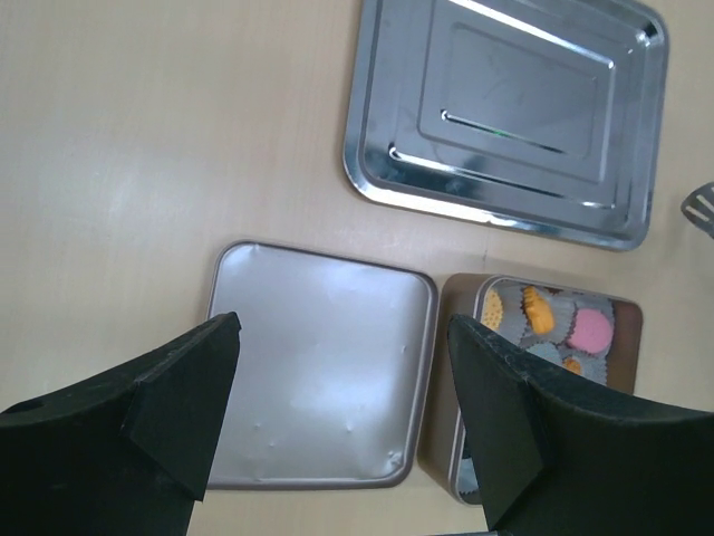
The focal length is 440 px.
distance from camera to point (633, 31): 45.8 centimeters
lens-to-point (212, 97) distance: 31.3 centimeters
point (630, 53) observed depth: 45.8 centimeters
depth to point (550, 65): 42.1 centimeters
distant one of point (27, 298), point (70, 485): Point (27, 298)
